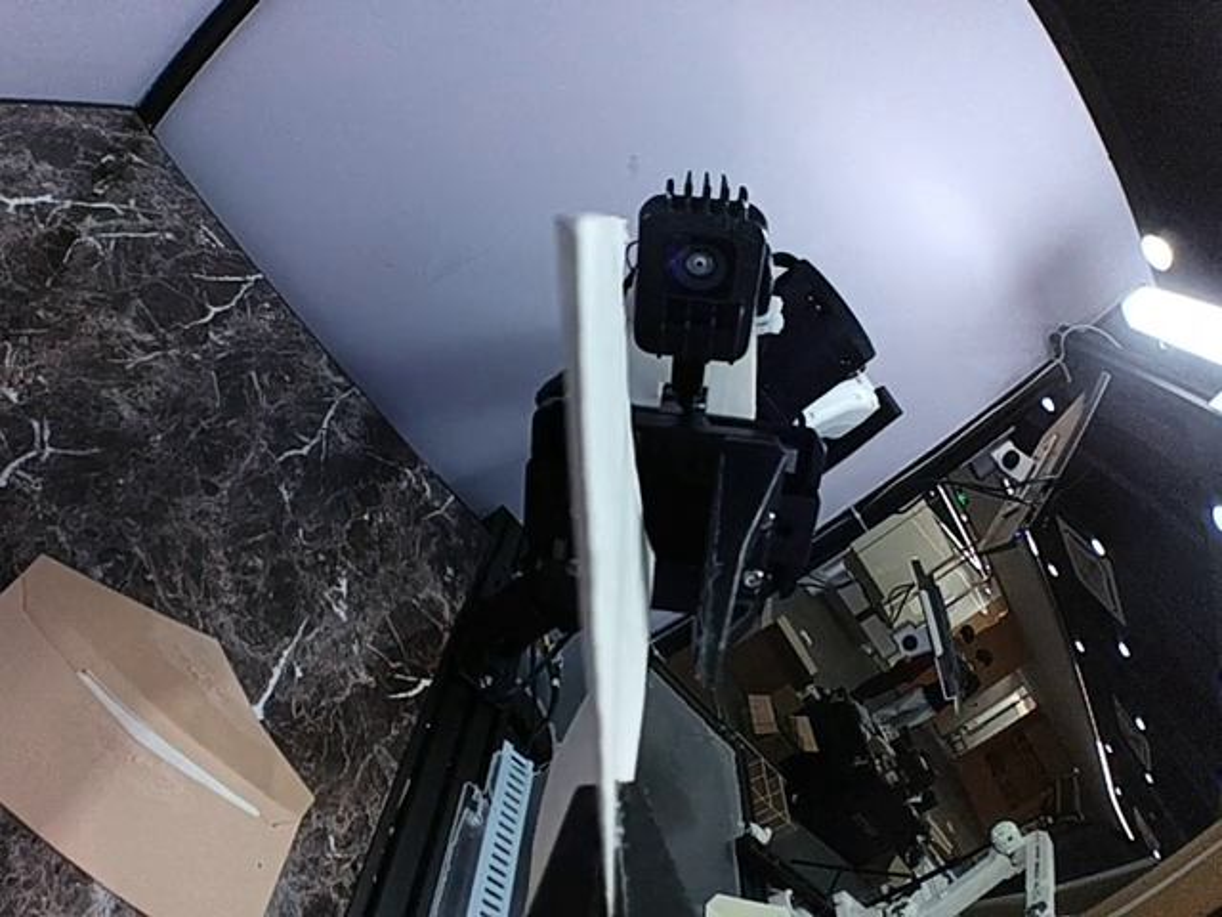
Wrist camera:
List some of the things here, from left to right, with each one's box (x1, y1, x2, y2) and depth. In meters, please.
brown cardboard box: [0, 558, 313, 917]; 0.268 m
brown cardboard box: [747, 695, 779, 736]; 3.391 m
brown cardboard box: [787, 714, 819, 753]; 3.333 m
black computer monitor: [911, 560, 966, 703]; 0.647 m
black computer monitor: [978, 373, 1111, 556]; 0.635 m

